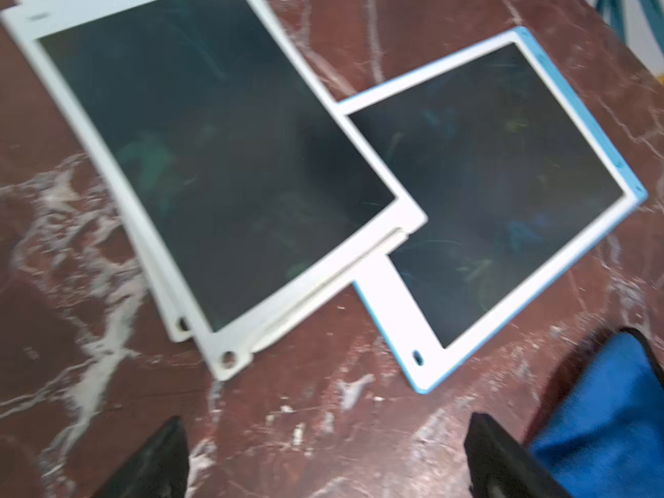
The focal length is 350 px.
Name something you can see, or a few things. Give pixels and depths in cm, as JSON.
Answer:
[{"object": "cloth", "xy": [648, 439], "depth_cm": 22.4}]

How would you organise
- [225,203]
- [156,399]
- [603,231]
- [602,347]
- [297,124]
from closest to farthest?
1. [156,399]
2. [225,203]
3. [297,124]
4. [602,347]
5. [603,231]

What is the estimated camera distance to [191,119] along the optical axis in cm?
22.4

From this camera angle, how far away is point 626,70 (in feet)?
1.20

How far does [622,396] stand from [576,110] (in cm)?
23.3

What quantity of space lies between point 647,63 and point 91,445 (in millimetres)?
646

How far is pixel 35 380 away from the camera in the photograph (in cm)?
17.6

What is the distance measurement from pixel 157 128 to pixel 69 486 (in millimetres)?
184

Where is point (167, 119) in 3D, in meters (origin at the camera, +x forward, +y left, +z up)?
(0.219, 0.106, 0.078)

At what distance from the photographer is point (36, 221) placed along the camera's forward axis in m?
0.19

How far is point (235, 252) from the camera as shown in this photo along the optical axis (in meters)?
0.21

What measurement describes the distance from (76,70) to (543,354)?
359 millimetres

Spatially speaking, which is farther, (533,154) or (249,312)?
(533,154)

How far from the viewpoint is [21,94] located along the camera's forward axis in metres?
0.21

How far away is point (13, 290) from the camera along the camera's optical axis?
183 millimetres

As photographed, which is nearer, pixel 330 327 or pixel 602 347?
pixel 330 327

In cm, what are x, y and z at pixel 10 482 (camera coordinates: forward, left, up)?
(16.5, 15.0, -10.1)

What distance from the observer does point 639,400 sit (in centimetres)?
24.8
